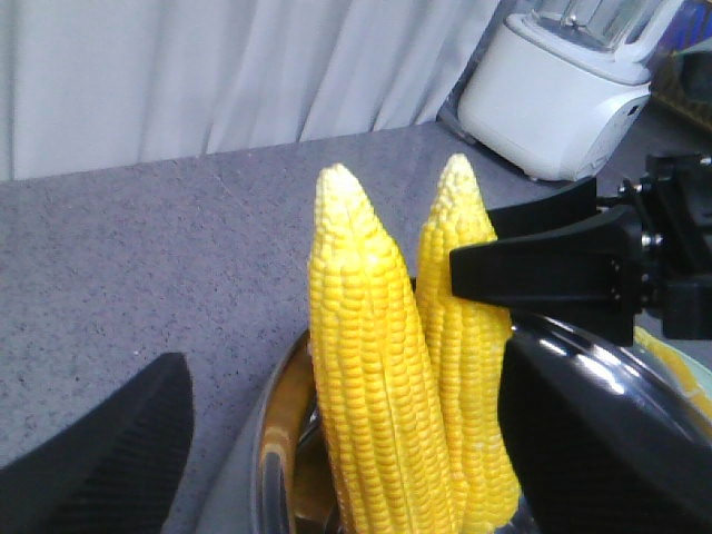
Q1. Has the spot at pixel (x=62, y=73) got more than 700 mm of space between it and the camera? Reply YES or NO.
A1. NO.

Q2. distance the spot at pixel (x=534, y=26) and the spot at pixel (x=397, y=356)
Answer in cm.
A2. 64.4 cm.

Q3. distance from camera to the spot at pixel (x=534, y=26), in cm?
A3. 72.0 cm.

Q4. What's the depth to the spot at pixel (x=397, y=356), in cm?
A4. 20.9 cm.

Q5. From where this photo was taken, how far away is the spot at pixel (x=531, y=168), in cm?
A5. 76.6 cm.

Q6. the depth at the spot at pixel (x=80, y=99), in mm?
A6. 444 mm.

